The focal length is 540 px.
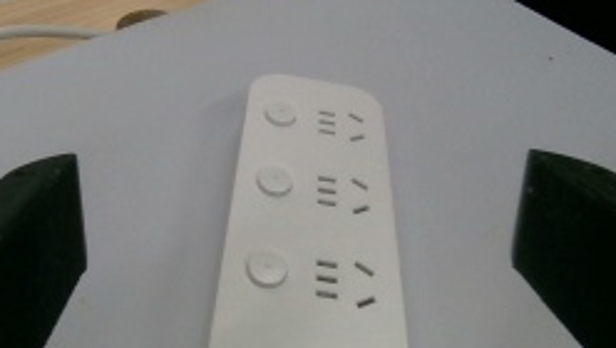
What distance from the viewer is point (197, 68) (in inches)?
12.09

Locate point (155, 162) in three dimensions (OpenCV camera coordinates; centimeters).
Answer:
(-7.4, -0.5, 25.5)

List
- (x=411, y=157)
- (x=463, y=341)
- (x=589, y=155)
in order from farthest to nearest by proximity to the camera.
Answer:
(x=589, y=155) → (x=411, y=157) → (x=463, y=341)

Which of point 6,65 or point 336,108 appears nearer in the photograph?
point 336,108

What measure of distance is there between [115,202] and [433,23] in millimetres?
264

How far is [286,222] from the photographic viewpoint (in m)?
0.21

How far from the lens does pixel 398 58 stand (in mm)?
357

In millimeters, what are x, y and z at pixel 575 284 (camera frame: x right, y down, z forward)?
(42, 17, 92)

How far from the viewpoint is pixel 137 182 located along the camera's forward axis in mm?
245

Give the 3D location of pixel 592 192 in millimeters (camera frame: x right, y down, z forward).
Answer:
(43, 3, 88)

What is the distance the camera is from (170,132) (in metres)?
0.27

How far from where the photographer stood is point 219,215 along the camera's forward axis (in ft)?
0.80

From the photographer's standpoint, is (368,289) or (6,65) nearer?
(368,289)

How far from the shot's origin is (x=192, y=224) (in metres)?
0.24

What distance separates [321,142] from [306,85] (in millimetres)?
39

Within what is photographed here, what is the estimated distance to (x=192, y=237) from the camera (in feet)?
0.76

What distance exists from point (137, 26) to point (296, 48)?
101 mm

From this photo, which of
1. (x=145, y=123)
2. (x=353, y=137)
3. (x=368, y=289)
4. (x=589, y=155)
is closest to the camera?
(x=368, y=289)

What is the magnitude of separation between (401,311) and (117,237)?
0.12m

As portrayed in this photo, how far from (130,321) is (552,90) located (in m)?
0.30

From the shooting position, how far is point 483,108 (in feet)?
1.11

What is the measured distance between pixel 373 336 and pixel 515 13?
0.33 m

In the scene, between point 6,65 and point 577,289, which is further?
point 6,65
